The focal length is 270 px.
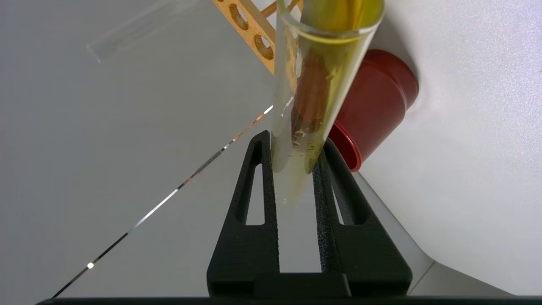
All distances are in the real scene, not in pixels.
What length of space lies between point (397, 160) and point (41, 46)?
0.501 metres

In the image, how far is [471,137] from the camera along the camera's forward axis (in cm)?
23.8

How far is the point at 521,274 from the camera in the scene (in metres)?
0.320

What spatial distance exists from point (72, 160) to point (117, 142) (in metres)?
0.062

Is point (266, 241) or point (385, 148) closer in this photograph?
point (266, 241)

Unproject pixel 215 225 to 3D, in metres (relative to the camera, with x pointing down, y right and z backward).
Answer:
(0.116, -0.081, -0.421)

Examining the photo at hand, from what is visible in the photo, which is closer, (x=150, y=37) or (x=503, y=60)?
(x=503, y=60)

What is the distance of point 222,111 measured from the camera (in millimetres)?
424

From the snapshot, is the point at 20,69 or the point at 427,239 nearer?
the point at 20,69

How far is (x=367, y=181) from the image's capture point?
0.478 metres

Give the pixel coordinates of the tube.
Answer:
(313, 85)

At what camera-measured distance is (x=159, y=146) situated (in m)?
0.403

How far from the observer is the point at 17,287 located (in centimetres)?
36.3

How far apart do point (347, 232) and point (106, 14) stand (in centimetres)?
45.4

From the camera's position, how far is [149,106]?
400mm

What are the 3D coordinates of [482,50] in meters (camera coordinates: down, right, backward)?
(-0.067, 0.144, -0.182)

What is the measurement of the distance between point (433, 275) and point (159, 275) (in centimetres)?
48.8

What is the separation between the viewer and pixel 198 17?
41.7 cm
